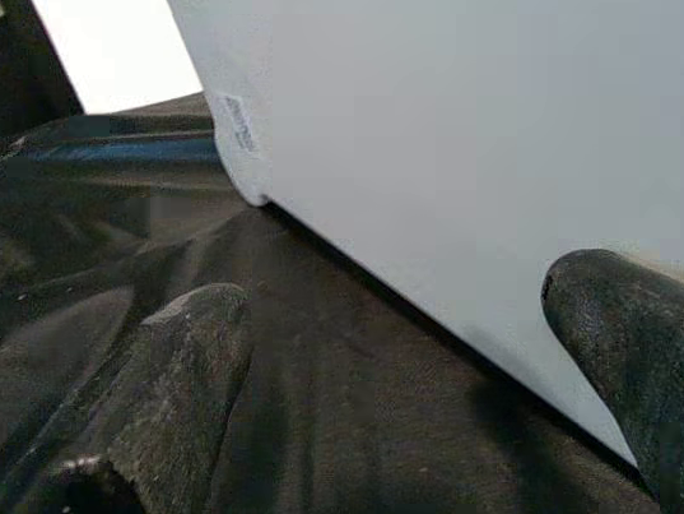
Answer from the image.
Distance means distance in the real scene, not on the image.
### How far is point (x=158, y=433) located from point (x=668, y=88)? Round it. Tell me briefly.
Best guess: 9 cm.

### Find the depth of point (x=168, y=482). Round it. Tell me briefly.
Maybe 7 cm.

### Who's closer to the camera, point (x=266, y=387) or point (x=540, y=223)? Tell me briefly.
That would be point (x=540, y=223).

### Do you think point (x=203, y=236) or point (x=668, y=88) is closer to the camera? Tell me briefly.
Point (x=668, y=88) is the nearer one.

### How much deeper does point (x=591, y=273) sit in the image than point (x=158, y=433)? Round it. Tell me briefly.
My estimate is 2 cm.

